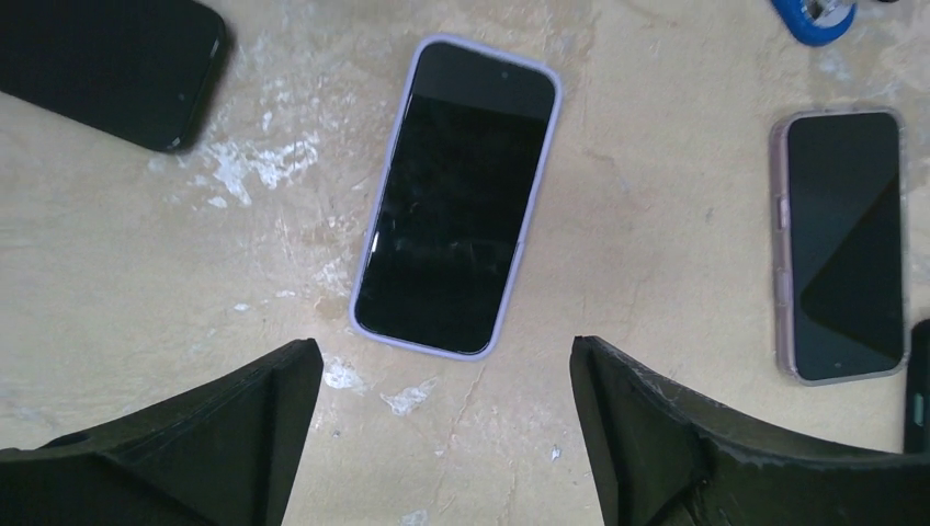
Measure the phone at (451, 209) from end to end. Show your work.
Real size ≈ 15.1 cm
Opposite edges: (415, 350), (494, 49)
Apparent size = √((494 − 415)² + (350 − 49)²) = 311 px
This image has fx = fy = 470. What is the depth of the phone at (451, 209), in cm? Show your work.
Depth = focal length × real size ÷ apparent size = 470 × 15.1 ÷ 311 = 22.8 cm
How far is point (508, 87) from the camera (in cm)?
22.7
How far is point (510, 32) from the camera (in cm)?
23.7
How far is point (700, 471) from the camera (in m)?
0.070
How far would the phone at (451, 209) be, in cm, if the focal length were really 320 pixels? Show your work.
Depth = focal length × real size ÷ apparent size = 320 × 15.1 ÷ 311 = 15.5 cm
